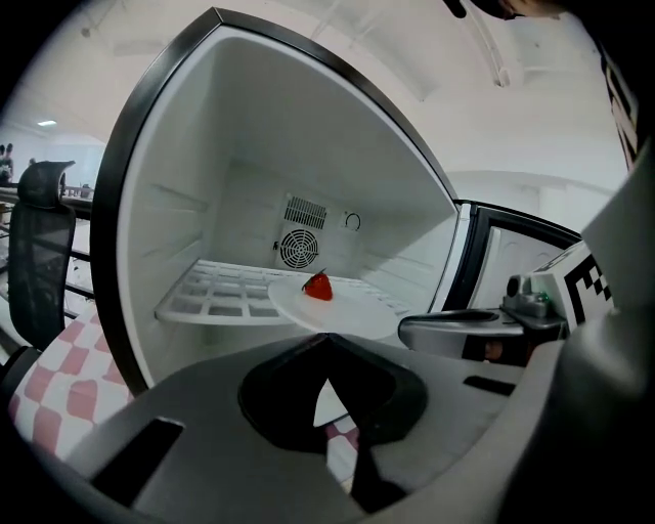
Query: What depth would a depth sensor at the camera report for point 438,166?
Result: About 15.1 centimetres from the camera.
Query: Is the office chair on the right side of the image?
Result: No, it's on the left.
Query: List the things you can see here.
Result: A small open fridge with a wire shelf, a white plate, a strawberry, a black office chair, a pink and white checkered cloth, and parts of a gripper.
Query: Could you estimate how far point 465,265 is from the camera?
Result: 20.6 centimetres.
Query: Estimate depth: point 384,177.
Result: It's roughly 19.0 centimetres from the lens.
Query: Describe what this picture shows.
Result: A wrist or gripper camera looks into a small open fridge where a red strawberry sits on a white plate on the shelf, with an office chair off to the left.
Query: i need the depth for the open fridge at 256,154
Result: About 18.8 centimetres.
